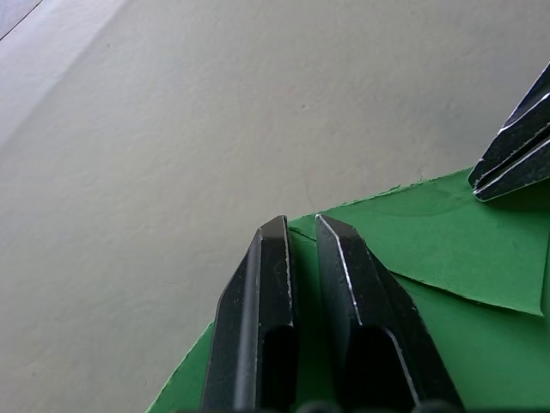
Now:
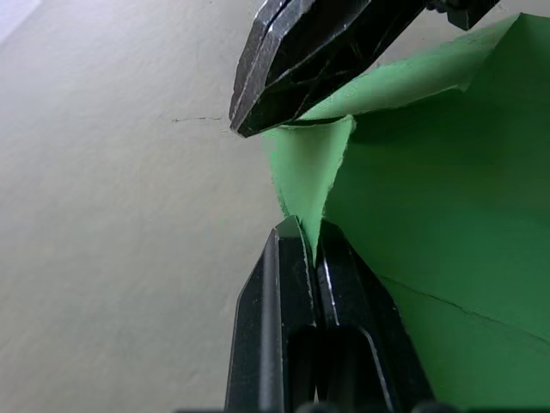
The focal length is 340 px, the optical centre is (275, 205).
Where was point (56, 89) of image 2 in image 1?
[92, 215]
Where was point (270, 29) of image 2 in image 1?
moved
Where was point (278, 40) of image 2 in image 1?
moved
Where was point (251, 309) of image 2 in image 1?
on the gripper
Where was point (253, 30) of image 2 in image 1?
moved
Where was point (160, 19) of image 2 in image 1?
[235, 103]
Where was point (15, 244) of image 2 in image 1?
out of view
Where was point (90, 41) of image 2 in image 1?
[133, 132]
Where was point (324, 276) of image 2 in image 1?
on the gripper
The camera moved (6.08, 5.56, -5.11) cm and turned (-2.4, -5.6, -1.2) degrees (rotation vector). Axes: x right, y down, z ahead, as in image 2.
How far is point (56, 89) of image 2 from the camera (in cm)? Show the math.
Match in image 1: (92, 215)
Lens distortion: small
Corrected for the turn = (92, 215) rotated by (2.4, 5.6, 1.2) degrees = (133, 197)
Shift in y = 197 - 89 = 108 px
Pixels from centre = 197 - 205 = -8 px
Depth = (focal length * move down - pixels from centre * move ahead) / shift = (340 * 5.56 - (-8) * (-5.11)) / 108 = (1890.4 - 40.88) / 108 = 1849.52 / 108 = 17.1 cm
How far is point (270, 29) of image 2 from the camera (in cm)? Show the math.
Match in image 1: it moved, so can't triangulate
Estimated depth ~ 8.6 cm
